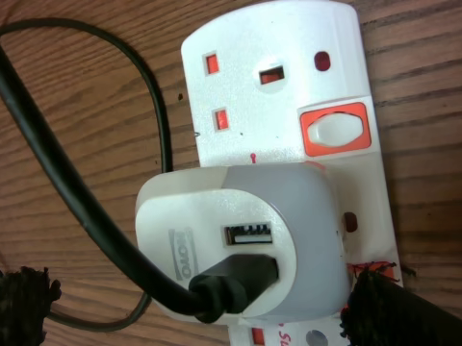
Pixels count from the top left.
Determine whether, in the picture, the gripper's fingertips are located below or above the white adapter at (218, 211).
below
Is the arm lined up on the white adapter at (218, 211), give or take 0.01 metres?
no
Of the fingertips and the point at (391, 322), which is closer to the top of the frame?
the fingertips
